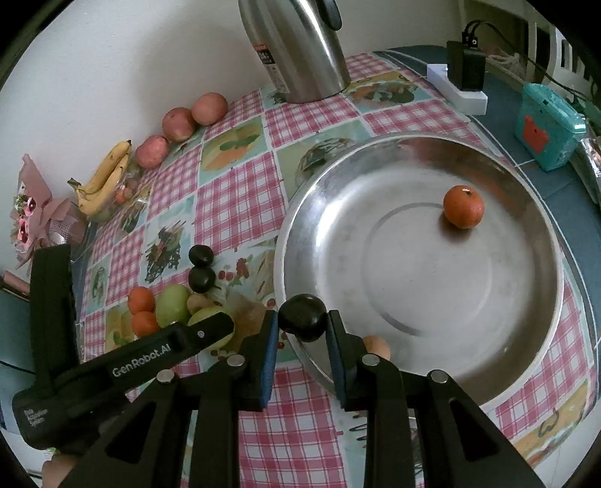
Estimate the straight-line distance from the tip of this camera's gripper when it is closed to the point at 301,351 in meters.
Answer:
0.027

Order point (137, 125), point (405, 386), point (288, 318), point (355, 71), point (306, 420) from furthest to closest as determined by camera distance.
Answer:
point (137, 125) → point (355, 71) → point (306, 420) → point (288, 318) → point (405, 386)

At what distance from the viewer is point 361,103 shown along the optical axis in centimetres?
25.9

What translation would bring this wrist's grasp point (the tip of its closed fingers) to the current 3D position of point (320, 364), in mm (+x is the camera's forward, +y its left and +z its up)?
(8, -13, -32)

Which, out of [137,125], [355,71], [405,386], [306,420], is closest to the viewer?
[405,386]

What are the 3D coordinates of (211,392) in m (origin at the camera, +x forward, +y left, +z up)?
(0.061, 0.028, -0.043)

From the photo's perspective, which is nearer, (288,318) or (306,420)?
(288,318)

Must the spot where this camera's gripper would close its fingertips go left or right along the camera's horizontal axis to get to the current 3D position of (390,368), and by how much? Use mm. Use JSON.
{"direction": "right", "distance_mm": 32}

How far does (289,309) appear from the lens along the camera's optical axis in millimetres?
119

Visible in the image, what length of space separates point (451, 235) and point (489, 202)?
0.182 feet

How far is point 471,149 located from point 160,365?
0.909ft

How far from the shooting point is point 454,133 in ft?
0.641

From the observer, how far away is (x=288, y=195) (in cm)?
23.8

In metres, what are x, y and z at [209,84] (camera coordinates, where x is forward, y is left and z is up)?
(0.355, 0.190, 0.365)

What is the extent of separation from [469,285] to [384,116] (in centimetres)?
22.1

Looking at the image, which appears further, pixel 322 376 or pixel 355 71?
pixel 355 71

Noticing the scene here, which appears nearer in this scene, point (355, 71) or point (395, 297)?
point (395, 297)

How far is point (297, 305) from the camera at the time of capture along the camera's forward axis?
0.119m

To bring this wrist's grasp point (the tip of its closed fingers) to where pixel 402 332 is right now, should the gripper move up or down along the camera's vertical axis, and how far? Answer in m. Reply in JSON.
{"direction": "down", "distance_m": 0.019}

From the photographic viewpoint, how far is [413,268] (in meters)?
0.167

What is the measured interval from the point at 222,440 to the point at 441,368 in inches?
6.09

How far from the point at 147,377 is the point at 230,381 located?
5.3 centimetres

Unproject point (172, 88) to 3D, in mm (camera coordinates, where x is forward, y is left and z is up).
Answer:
(333, 269, 360)

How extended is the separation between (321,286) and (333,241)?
0.135 feet

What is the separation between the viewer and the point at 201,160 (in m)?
0.331

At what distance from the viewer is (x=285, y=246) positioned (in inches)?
6.98

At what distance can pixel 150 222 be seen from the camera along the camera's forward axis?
1.066 feet
